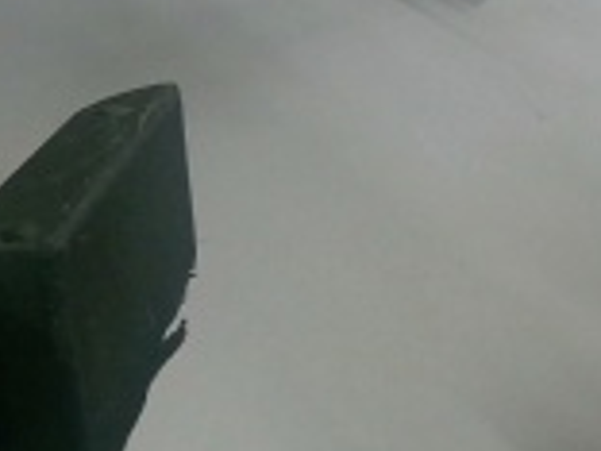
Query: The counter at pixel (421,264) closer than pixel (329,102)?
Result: Yep
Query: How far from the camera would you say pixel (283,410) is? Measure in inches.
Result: Its depth is about 8.3 inches.
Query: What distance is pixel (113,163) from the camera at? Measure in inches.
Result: 3.4 inches.
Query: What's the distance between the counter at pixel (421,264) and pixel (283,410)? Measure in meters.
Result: About 0.054 meters, straight-line.
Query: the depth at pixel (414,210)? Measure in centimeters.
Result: About 24.4 centimeters from the camera.
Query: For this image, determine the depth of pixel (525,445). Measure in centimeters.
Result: Close to 19.4 centimeters.
